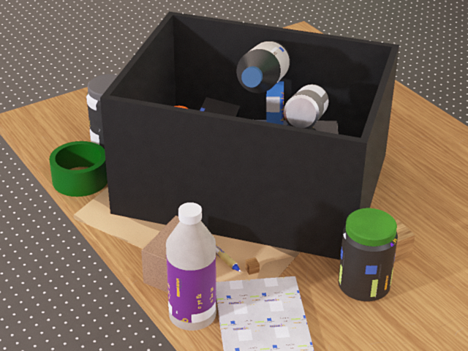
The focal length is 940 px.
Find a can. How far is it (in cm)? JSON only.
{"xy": [306, 107], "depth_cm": 138.1}
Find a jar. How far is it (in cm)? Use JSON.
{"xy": [368, 254], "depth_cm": 129.9}
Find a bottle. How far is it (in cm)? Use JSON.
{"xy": [191, 271], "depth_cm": 124.4}
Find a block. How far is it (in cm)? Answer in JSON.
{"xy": [252, 265], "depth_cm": 139.3}
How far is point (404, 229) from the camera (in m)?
1.43
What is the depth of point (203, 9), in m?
3.92
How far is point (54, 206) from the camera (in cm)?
283.1
